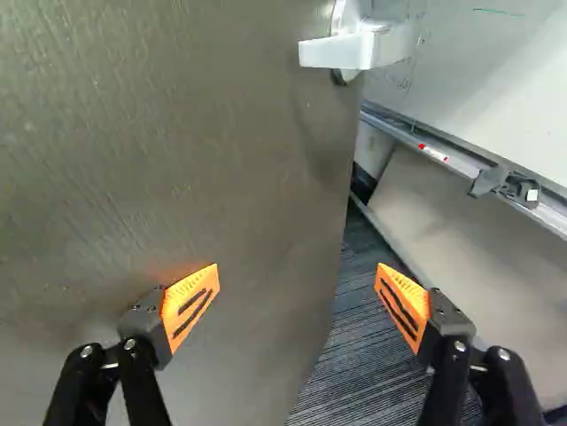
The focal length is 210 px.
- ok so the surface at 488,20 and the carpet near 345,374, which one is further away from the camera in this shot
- The carpet near 345,374
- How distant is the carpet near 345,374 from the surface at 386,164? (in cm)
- 128.2cm
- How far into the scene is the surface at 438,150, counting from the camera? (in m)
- 0.708m
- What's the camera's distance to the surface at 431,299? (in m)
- 0.127m
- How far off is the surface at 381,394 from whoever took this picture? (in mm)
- 756mm
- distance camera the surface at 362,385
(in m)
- 0.780m
